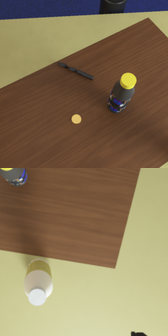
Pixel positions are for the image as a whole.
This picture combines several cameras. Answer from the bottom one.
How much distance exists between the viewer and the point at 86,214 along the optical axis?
1.509 ft

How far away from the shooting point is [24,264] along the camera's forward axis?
0.45 m

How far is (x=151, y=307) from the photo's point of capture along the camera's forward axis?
0.55 meters

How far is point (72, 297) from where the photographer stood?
497mm

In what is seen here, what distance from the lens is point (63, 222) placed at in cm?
45.2

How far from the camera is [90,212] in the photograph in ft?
1.51

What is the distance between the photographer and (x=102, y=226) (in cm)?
47.4
